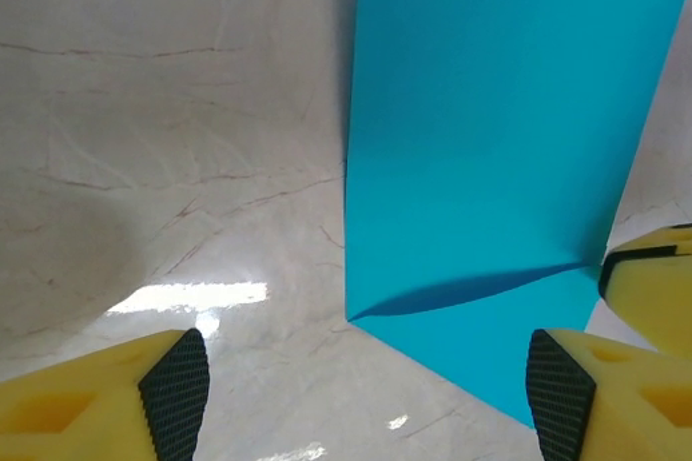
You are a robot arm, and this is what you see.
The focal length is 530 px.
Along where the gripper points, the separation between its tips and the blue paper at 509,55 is 7 cm.
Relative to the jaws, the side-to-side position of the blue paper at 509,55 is 4 cm right.
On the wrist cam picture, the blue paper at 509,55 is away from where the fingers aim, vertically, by 3 cm up.
